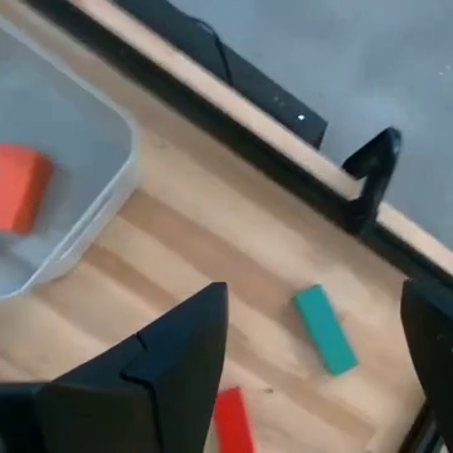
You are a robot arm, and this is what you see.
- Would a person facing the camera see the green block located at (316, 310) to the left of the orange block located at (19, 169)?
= yes
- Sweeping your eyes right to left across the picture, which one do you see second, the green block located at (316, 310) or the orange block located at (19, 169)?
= the orange block
